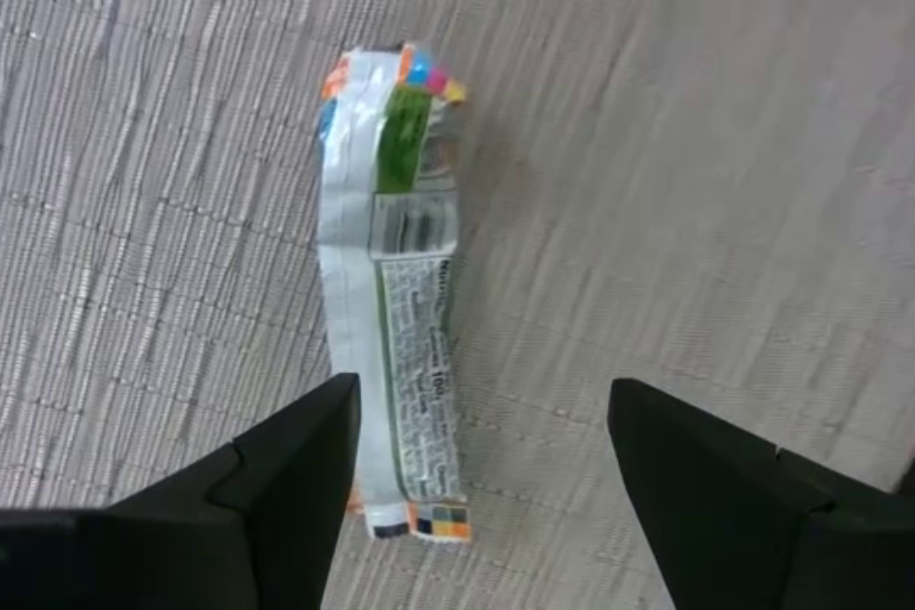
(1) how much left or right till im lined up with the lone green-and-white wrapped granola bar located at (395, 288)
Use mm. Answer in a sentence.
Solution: To line the gripper up with the lone green-and-white wrapped granola bar located at (395, 288), it needs to move 25mm to the left.
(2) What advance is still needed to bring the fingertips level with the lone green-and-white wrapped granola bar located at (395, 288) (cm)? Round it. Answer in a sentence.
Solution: Moving straight along its axis, the tool tip reaches the level of the lone green-and-white wrapped granola bar located at (395, 288) after 5cm.
